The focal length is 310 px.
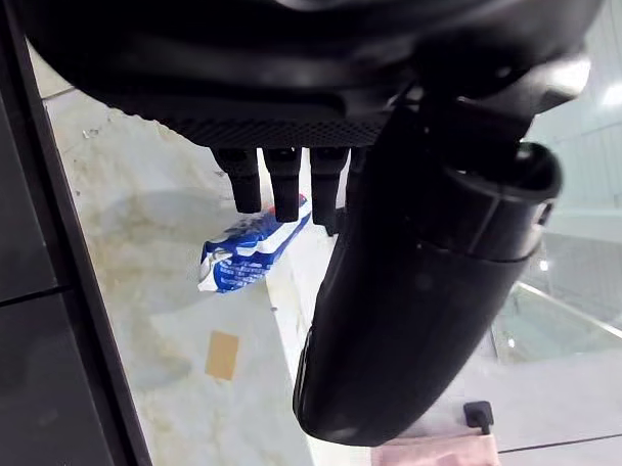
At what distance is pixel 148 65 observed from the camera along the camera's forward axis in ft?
0.158

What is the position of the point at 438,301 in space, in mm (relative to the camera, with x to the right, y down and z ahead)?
(20, 11, 47)

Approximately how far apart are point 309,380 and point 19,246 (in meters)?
0.338

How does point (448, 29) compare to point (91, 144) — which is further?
point (91, 144)

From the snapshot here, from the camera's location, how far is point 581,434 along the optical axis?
629mm

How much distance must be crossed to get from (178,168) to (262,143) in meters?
0.188

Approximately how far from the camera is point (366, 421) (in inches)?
2.55

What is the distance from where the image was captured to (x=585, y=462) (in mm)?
629

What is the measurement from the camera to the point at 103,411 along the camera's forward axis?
0.931 ft

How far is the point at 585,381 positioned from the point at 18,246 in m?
0.961

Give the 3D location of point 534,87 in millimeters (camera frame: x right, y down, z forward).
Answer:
(33, -22, 45)

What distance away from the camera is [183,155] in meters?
0.245

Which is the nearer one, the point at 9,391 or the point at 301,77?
the point at 301,77

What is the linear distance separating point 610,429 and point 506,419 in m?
0.212

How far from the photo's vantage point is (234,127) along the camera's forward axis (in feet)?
0.232

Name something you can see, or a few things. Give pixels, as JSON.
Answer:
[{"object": "tube", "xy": [246, 257]}]

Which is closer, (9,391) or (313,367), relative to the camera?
(313,367)

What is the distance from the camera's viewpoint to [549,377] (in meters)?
0.642
